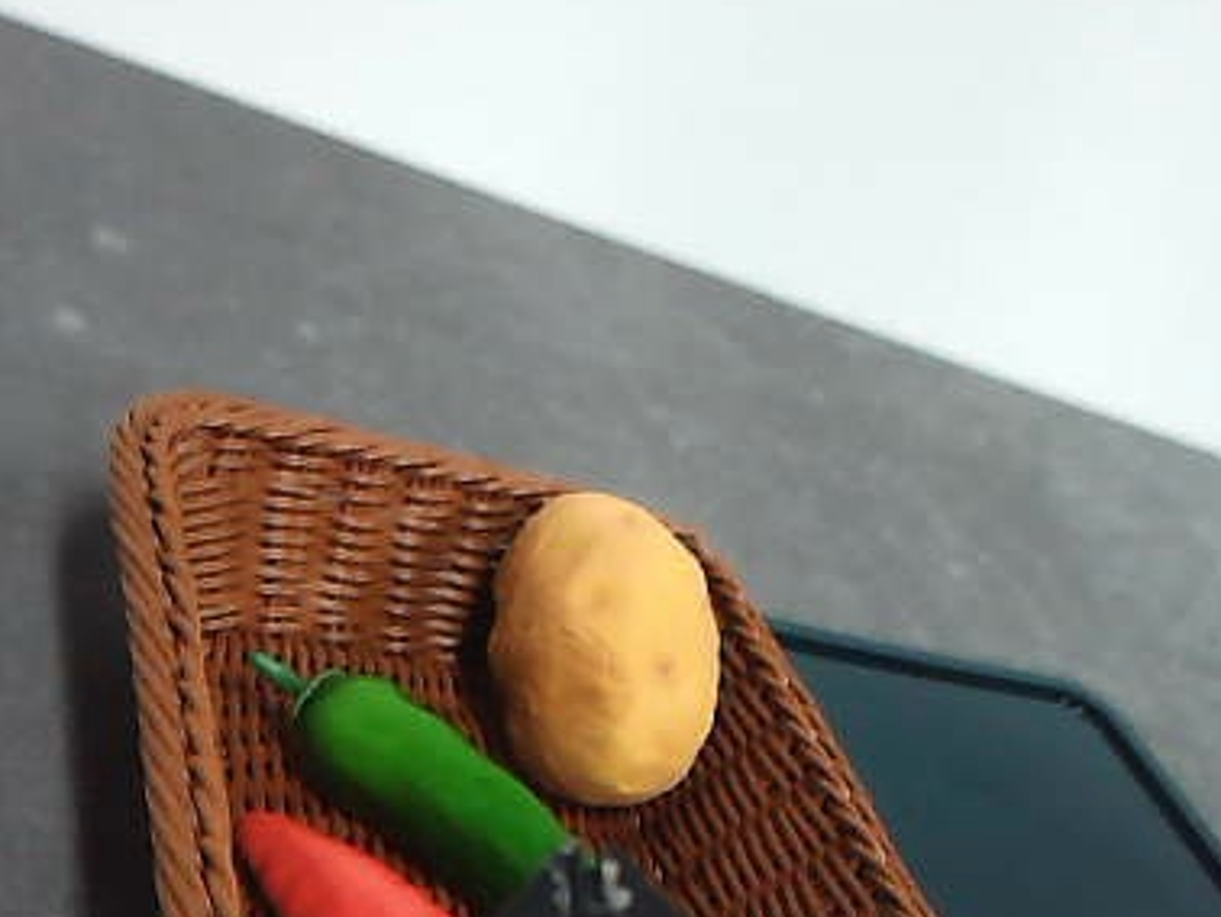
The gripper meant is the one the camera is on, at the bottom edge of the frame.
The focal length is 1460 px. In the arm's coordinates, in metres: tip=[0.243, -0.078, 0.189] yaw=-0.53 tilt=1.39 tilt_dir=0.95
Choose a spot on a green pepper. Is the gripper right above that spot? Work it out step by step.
Green pepper: at (389, 760)
Where the gripper would land: below the picture
Offset right in the picture: about 0.015 m
Offset up in the picture: about 0.184 m
Picture right, in the arm's axes = (cos(yaw), sin(yaw)) = (cos(-0.53), sin(-0.53)) = (0.863, -0.506)
Picture up, in the arm's axes = (-sin(yaw), cos(yaw)) = (0.506, 0.863)
Move = offset right * picture right + offset up * picture up = 0.015 * (0.863, -0.506) + 0.184 * (0.506, 0.863) = (0.106, 0.151) m
Goal = tip + move = (0.243, -0.078) + (0.106, 0.151) = (0.349, 0.073) m
Distance to move = sqrt(0.106^2 + 0.151^2) = 0.184 m
Lined up (within 0.02 m)? 0.184 >= 0.02, so no
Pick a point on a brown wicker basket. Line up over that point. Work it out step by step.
Brown wicker basket: at (311, 537)
Where the gripper would land: below the picture
Offset right in the picture: about -0.019 m
Offset up in the picture: about 0.264 m
Picture right, in the arm's axes = (cos(yaw), sin(yaw)) = (cos(-0.53), sin(-0.53)) = (0.863, -0.506)
Picture up, in the arm's axes = (-sin(yaw), cos(yaw)) = (0.506, 0.863)
Move = offset right * picture right + offset up * picture up = -0.019 * (0.863, -0.506) + 0.264 * (0.506, 0.863) = (0.117, 0.237) m
Goal = tip + move = (0.243, -0.078) + (0.117, 0.237) = (0.360, 0.159) m
Distance to move = sqrt(0.117^2 + 0.237^2) = 0.264 m
Lined up already (within 0.02 m)? 0.264 >= 0.02, so no
